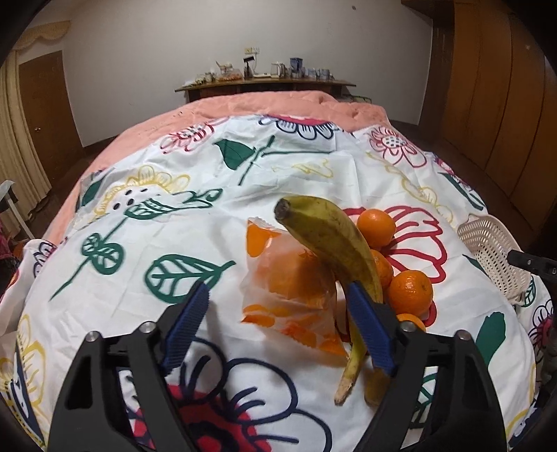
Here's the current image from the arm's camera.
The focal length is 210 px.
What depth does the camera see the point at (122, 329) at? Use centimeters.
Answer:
about 10cm
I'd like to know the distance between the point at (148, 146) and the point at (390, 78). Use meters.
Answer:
about 3.23m
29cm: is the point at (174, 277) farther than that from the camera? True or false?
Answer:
false
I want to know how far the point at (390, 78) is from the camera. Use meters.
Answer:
about 2.18m
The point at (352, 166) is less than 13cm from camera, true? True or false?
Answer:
false
